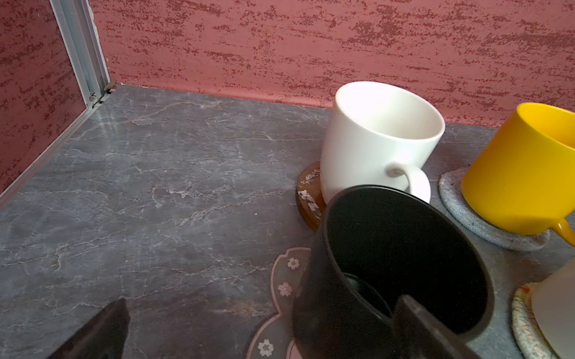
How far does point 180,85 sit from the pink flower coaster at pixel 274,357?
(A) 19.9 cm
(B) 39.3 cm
(B) 39.3 cm
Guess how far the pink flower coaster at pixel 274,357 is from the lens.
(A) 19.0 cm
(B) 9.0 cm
(A) 19.0 cm
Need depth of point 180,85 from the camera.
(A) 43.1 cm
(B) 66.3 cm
(A) 43.1 cm
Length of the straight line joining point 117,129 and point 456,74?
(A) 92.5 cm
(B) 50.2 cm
(B) 50.2 cm
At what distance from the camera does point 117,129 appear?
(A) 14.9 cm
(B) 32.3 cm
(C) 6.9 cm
(B) 32.3 cm
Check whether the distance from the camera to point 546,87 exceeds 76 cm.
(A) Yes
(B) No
(B) No
